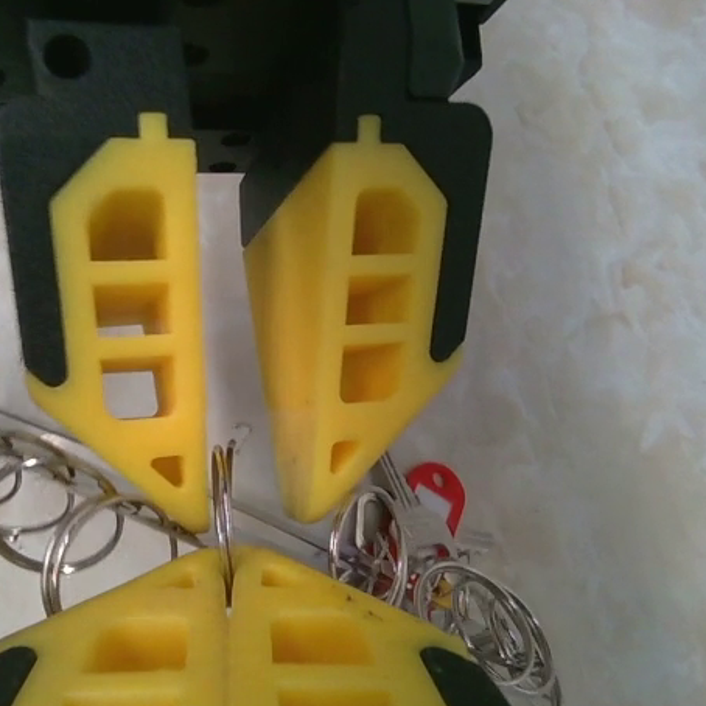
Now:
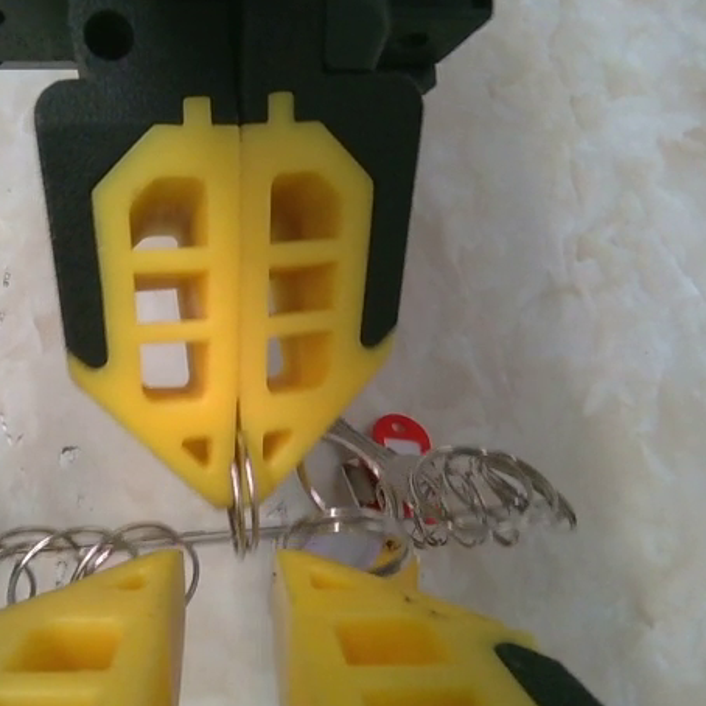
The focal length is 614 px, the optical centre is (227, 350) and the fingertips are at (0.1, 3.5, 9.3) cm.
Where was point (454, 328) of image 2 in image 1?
[497, 361]
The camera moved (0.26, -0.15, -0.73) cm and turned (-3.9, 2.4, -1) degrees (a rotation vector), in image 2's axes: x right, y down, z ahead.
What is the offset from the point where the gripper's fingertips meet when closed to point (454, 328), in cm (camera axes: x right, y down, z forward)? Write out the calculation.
In image 1: (497, 361)
Lens distortion: small
Without the rotation = (497, 361) rotated by (3.9, -2.4, 1) degrees = (467, 324)
Parallax in x = 467 - 454 = 13 px
Pixels from centre = 467 - 227 = 240 px
Depth = (focal length * move right - pixels from centre * move ahead) / parallax = (614 * 0.26 - 240 * (-0.73)) / 13 = (159.64 - (-175.2)) / 13 = 334.84 / 13 = 25.8 cm
Right of the camera = (x - centre x) * depth / focal length = (454 - 227) * 25.8 / 614 = 9.5 cm
Down from the camera = (y - centre y) * depth / focal length = (328 - 350) * 25.8 / 614 = -0.9 cm
Offset = (right, down, depth) - fingertips = (9.5, -0.9, 25.8) - (0.1, 3.5, 9.3) = (9.4, -4.4, 16.5) cm
Between the fingers? no
